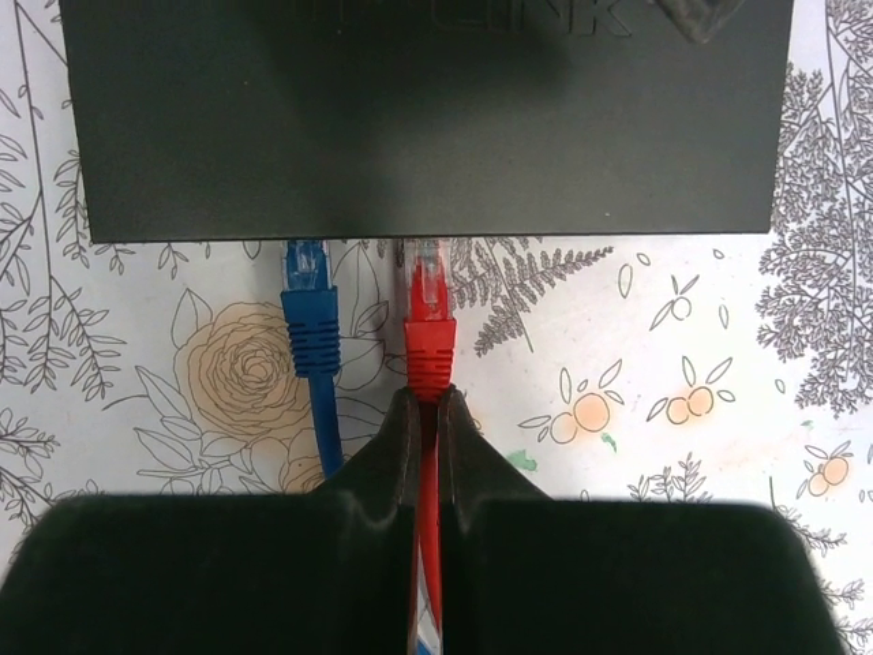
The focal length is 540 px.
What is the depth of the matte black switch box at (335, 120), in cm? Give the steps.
Real span ≈ 15.7 cm
Edges: (77, 120), (778, 120)
Span in the image = 778 − 77 = 701 px
Depth = focal length × real span ÷ span in the image = 540 × 15.7 ÷ 701 = 12.1 cm
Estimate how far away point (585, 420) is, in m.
0.164
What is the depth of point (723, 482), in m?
0.176
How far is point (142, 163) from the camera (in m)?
0.112
